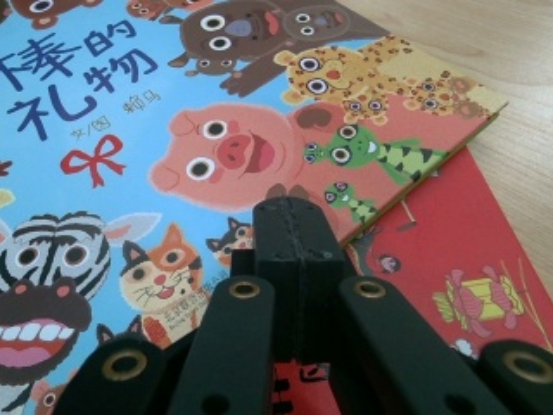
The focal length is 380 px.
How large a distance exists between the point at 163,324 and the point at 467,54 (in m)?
0.187

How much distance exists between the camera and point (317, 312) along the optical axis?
72 millimetres

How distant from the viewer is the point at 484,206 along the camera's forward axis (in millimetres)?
133

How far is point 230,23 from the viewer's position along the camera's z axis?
17.3 centimetres

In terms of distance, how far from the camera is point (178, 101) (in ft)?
0.483

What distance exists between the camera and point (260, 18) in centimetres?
17.4

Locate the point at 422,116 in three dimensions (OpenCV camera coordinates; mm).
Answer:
(53, -33, 140)

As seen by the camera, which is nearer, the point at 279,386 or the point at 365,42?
the point at 279,386

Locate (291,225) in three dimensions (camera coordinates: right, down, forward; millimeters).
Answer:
(3, 4, 84)

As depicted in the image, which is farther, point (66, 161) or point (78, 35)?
point (78, 35)

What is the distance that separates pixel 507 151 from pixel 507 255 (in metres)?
0.055

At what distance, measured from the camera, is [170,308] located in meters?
0.094

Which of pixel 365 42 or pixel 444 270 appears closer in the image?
pixel 444 270

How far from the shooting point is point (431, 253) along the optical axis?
0.124 metres

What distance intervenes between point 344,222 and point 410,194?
3.2 centimetres

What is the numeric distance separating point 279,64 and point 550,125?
0.386 ft

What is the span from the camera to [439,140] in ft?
0.442

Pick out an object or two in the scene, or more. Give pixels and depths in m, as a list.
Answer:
- red book (483,260): 0.123 m
- blue cover (63,130): 0.141 m
